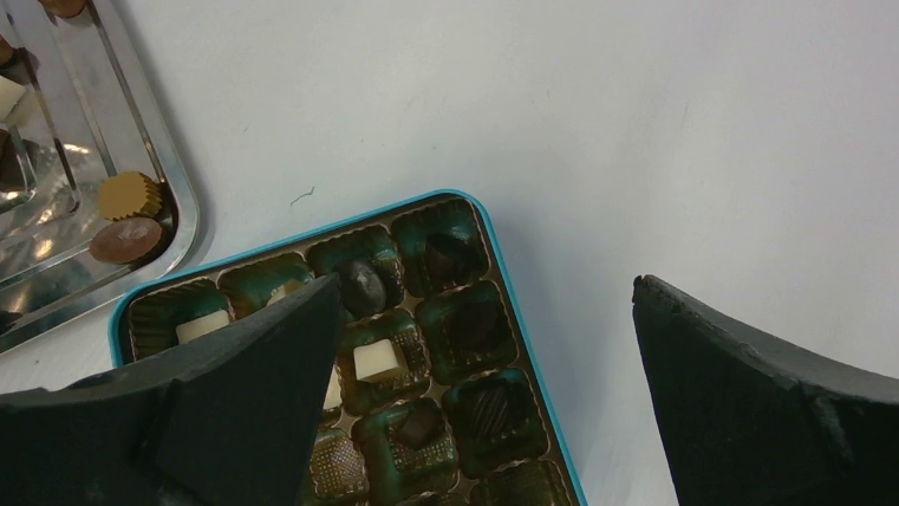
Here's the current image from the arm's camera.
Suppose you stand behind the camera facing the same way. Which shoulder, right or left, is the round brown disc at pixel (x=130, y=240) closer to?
left
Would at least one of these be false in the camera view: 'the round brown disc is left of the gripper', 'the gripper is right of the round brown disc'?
no
